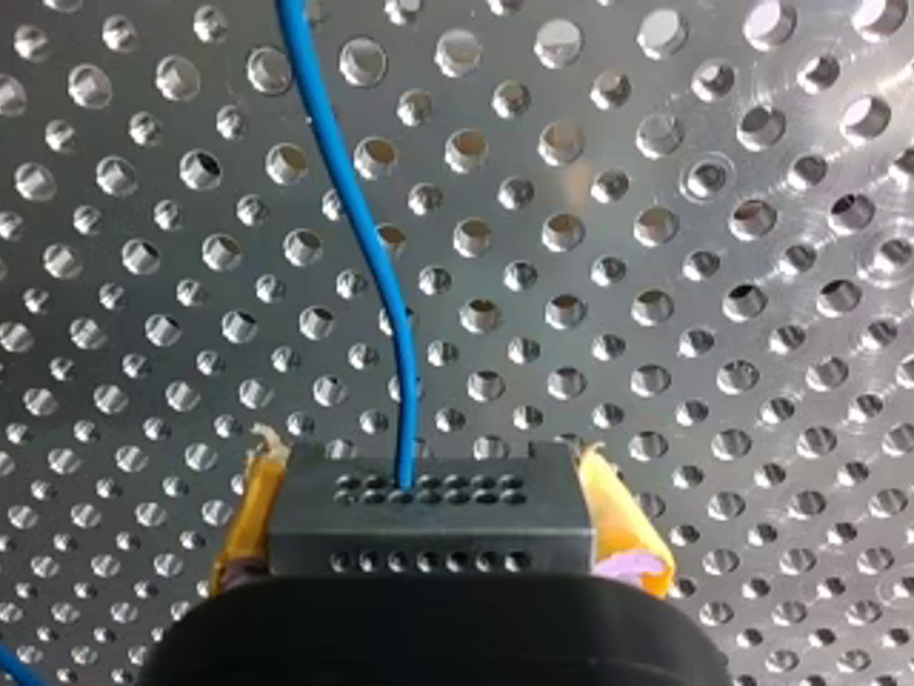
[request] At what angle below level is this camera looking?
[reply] 60 deg
